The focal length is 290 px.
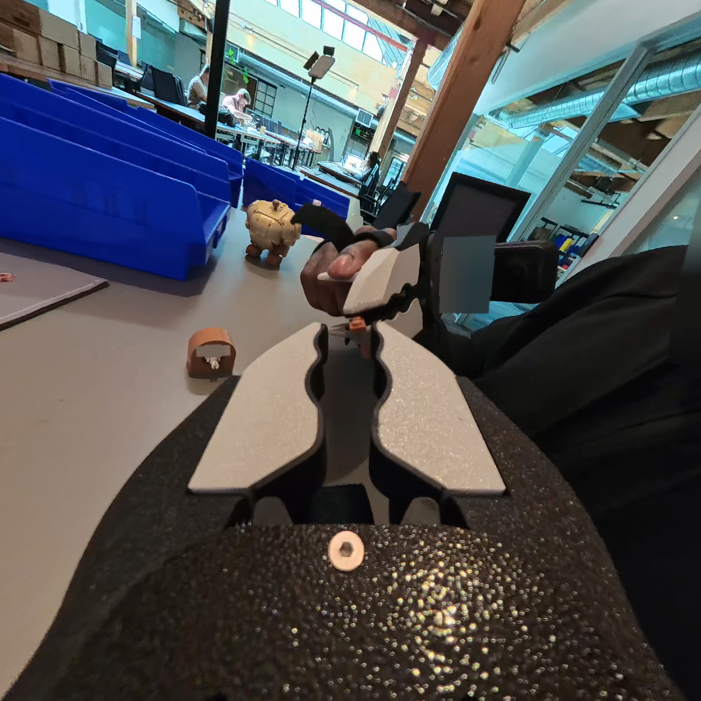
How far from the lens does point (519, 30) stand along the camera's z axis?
4028mm

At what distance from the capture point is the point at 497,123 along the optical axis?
184.62 inches

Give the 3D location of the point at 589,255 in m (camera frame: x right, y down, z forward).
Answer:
(1.532, -0.610, 1.886)

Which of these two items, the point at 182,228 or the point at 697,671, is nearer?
the point at 697,671

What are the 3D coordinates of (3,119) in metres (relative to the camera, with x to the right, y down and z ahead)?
(-0.251, -0.167, 0.213)

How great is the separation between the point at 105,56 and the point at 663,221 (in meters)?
6.244

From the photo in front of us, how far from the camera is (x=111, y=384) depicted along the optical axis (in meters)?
0.192

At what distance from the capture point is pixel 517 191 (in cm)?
74.0

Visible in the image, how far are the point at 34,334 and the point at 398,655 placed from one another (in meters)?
0.279

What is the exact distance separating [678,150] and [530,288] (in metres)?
2.360

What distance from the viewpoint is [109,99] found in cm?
64.4

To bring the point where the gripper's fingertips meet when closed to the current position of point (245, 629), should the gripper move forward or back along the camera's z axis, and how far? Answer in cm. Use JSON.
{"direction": "back", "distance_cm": 10.2}

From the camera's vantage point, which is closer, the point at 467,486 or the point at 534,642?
the point at 534,642

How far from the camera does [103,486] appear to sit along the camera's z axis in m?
0.147

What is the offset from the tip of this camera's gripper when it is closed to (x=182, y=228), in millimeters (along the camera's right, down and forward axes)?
(-160, -107, 139)

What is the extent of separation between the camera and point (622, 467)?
169mm

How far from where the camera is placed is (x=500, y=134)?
446.9 cm

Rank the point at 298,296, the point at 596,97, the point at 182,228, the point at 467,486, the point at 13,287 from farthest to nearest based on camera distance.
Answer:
the point at 596,97 > the point at 298,296 > the point at 182,228 > the point at 13,287 > the point at 467,486

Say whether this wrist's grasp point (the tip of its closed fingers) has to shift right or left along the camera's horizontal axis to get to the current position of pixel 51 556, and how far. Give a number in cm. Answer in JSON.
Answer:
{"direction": "left", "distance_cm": 12.2}

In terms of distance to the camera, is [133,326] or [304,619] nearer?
[304,619]

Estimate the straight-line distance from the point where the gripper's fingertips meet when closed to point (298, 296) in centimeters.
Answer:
27.6

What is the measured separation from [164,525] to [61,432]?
0.522 feet

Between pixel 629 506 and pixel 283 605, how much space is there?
7.94 inches

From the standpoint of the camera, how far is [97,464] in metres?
0.153

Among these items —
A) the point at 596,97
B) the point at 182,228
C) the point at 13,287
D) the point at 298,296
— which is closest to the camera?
the point at 13,287

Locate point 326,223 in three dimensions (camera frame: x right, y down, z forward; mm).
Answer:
(-17, -88, 205)

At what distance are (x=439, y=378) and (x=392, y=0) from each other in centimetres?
661.3
